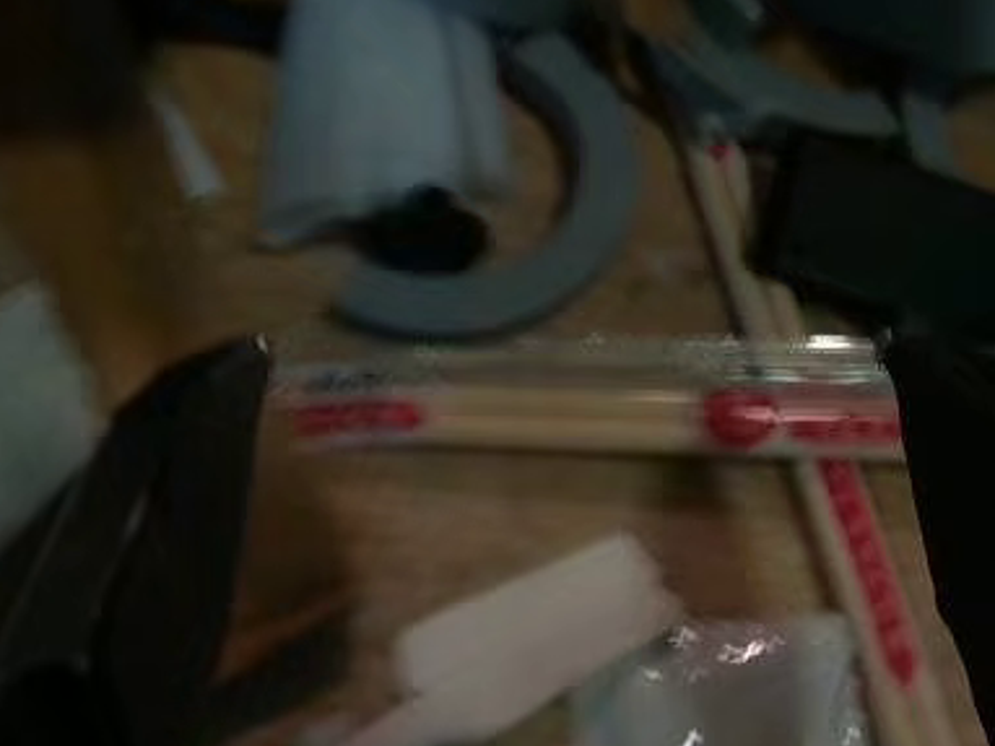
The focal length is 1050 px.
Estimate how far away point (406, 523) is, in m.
0.142
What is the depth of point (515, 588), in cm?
13.7
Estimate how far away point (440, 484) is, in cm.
14.6
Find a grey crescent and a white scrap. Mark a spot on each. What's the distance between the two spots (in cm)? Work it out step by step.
Grey crescent: pixel (601, 183), depth ≈ 16.4 cm
White scrap: pixel (497, 632), depth ≈ 13.4 cm
Gap across the image ≈ 6.1 cm
Depth gap = 16.4 − 13.4 = 3.0 cm
Distance = √(gap across the image² + depth gap²) = √(6.1² + 3.0²) = 6.8 cm
